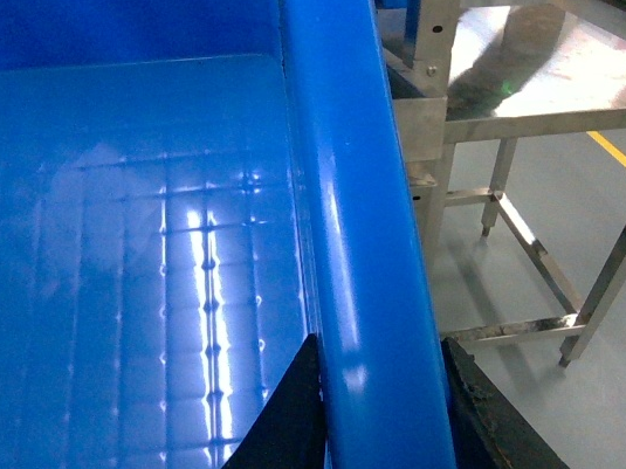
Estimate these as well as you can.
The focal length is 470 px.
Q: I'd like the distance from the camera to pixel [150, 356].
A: about 8.8 inches
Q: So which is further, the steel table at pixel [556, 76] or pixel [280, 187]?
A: the steel table at pixel [556, 76]
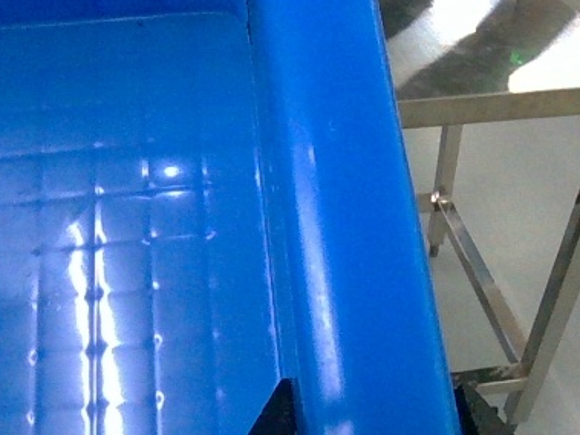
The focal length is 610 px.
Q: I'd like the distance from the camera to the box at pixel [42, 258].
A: about 9.4 inches
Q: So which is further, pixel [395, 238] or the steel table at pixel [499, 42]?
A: the steel table at pixel [499, 42]
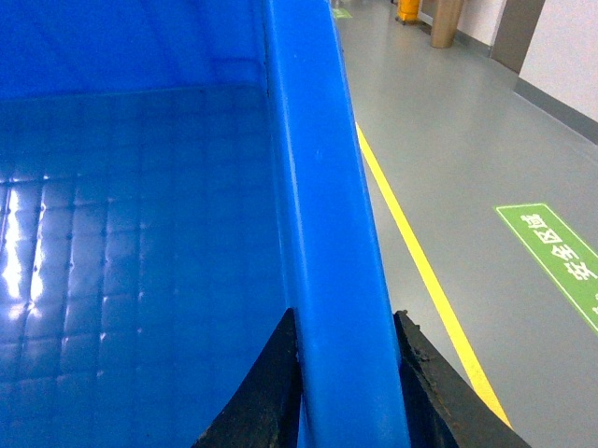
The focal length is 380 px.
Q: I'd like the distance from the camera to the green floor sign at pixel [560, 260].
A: about 59.8 inches
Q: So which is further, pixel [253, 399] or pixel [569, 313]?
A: pixel [569, 313]
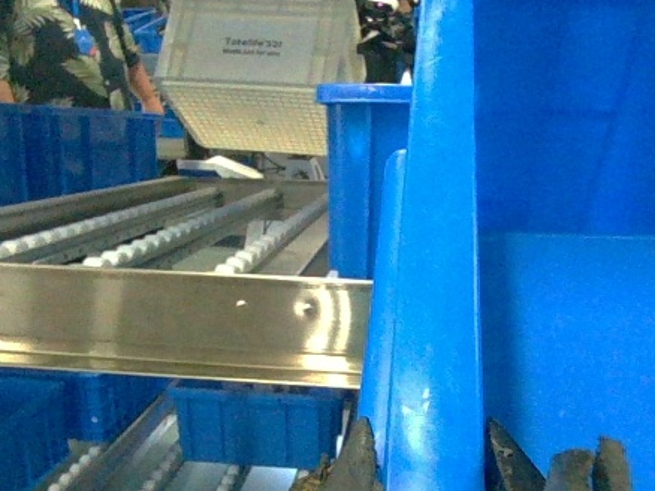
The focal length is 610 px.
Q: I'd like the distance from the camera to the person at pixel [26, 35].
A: about 76.2 inches
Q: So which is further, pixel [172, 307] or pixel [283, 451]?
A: pixel [283, 451]
